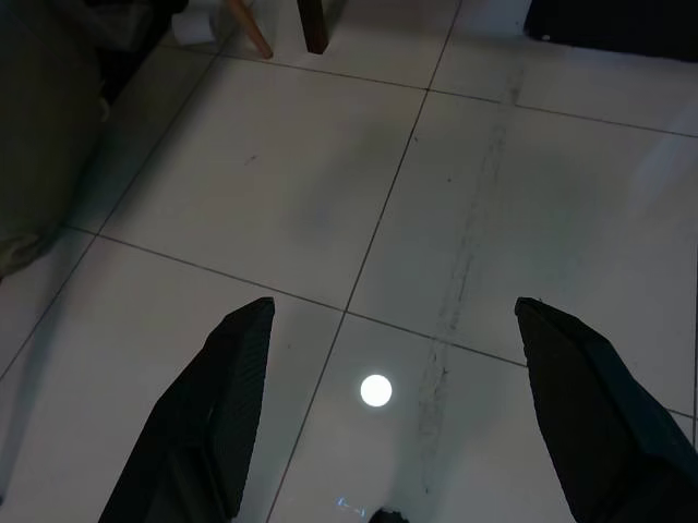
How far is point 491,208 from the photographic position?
835 millimetres

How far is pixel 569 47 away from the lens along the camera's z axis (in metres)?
0.992

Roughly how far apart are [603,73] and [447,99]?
337 millimetres

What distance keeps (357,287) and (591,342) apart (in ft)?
2.345

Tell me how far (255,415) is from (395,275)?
71.2 cm

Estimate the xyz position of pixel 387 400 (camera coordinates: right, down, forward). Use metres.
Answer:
(0.062, 0.230, 0.703)

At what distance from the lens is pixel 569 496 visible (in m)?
0.084

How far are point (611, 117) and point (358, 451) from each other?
81.0 cm

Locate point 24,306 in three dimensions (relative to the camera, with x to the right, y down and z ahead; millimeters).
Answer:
(-635, 99, 863)

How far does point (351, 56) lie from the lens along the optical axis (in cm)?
105.8

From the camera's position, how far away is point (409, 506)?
635mm

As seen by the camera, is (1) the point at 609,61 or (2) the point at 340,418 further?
(1) the point at 609,61

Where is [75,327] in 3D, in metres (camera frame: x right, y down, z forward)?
(-0.515, 0.135, 0.832)

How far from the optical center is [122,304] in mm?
839

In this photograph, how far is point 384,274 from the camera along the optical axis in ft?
2.628

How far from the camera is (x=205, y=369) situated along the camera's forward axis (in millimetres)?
79

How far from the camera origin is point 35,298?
0.869 meters

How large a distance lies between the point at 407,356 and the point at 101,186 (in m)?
0.749

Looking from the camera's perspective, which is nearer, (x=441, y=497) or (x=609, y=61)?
(x=441, y=497)

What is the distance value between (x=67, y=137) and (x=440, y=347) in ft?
2.604

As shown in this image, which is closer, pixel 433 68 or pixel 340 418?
pixel 340 418
